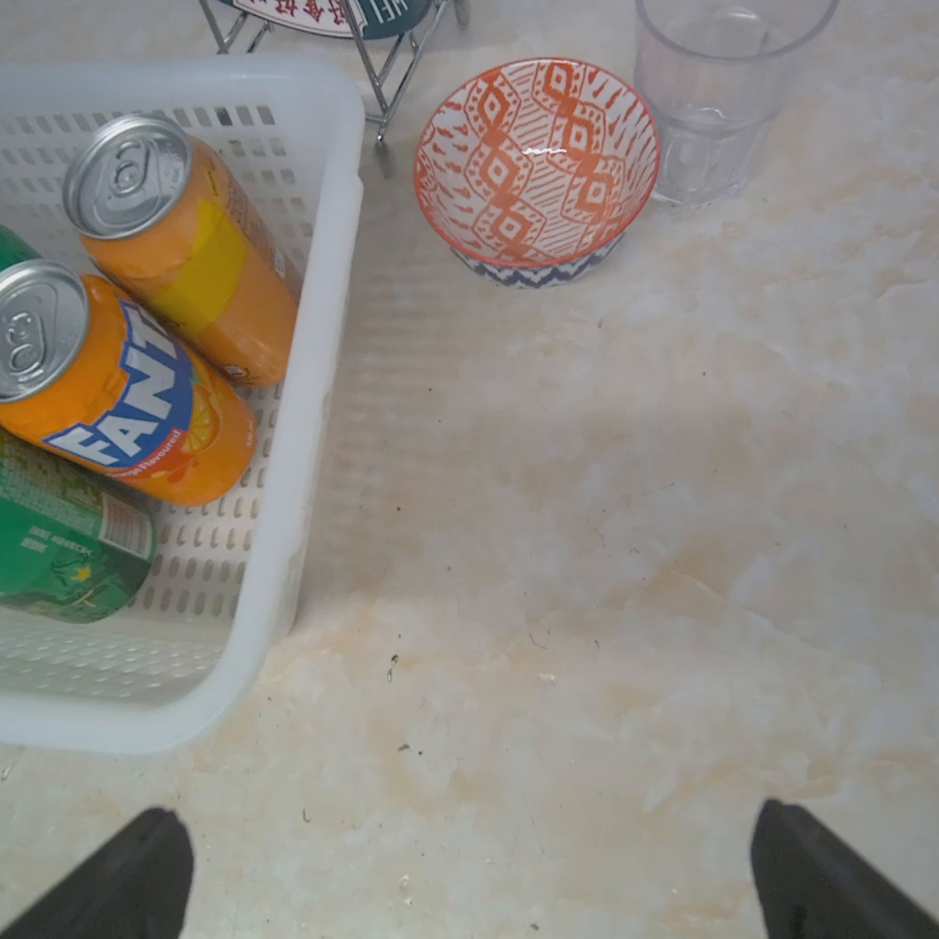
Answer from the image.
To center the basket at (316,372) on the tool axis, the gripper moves 5.6 cm to the left and 2.4 cm up.
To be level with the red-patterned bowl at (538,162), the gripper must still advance 30.0 cm.
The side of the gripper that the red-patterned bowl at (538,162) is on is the right.
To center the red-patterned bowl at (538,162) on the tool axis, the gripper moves 3.2 cm to the right and 8.3 cm up.
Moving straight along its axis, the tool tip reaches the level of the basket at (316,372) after 13.5 cm.
